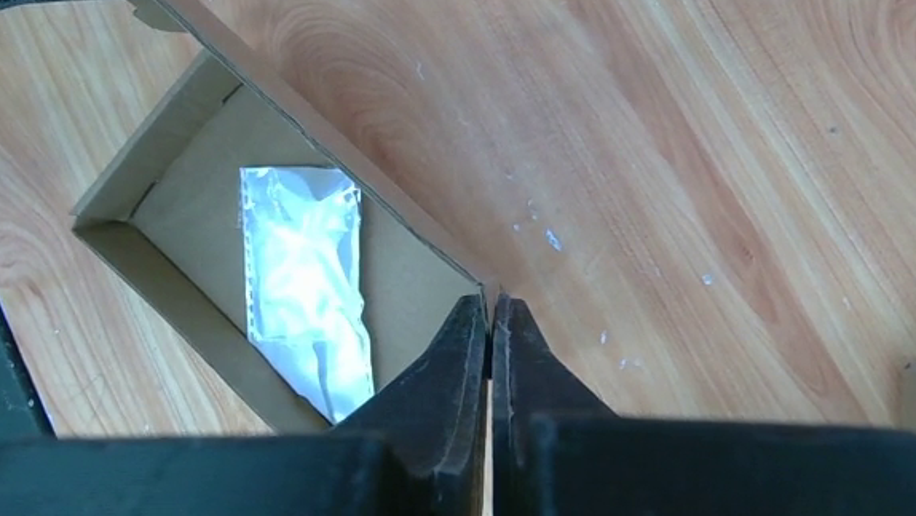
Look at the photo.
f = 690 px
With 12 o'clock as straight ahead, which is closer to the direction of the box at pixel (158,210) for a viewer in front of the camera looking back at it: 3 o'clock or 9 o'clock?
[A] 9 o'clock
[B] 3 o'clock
B

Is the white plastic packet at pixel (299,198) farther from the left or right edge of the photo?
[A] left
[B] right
B

